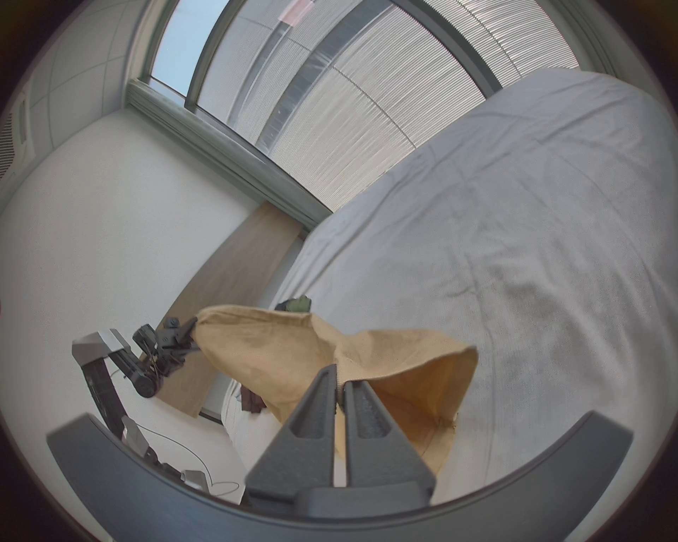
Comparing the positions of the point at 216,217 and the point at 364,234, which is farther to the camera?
the point at 216,217

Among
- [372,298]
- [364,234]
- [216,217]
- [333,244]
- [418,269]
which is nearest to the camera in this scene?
[418,269]

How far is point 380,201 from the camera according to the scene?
720 millimetres

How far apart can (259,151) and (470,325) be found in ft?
5.455

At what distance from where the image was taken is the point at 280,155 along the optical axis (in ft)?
3.981

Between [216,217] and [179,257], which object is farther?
[216,217]

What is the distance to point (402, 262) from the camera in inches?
15.23

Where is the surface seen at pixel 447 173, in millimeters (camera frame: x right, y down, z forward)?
(315, -281, 441)

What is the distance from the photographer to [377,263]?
46.1 cm

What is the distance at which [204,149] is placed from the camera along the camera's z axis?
3.507 ft

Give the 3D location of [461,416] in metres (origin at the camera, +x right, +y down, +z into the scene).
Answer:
(0.133, 0.156, 0.141)

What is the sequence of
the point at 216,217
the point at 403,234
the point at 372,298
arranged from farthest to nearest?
the point at 216,217, the point at 403,234, the point at 372,298

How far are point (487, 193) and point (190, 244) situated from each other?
56.31 inches

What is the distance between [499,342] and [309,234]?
147.5cm

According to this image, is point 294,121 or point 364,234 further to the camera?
point 294,121

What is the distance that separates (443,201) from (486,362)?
37.0cm

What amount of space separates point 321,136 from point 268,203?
2.198 feet

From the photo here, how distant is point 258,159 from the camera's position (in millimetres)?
1149

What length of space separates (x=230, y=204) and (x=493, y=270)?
1602mm

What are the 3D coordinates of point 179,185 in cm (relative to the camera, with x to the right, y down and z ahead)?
(-119.9, -64.7, 102.5)

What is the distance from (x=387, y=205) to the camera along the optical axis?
0.634m

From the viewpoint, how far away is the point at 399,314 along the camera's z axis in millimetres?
308

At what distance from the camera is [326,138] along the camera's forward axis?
104.9 cm
